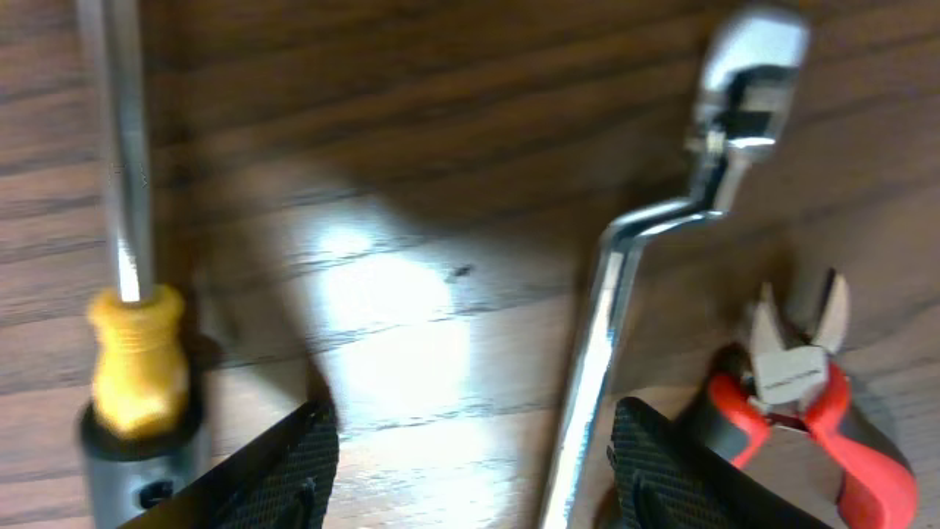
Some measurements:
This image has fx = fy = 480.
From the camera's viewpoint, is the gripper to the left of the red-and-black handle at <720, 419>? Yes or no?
Yes.
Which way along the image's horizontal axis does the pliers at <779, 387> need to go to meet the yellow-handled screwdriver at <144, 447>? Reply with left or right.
Left.
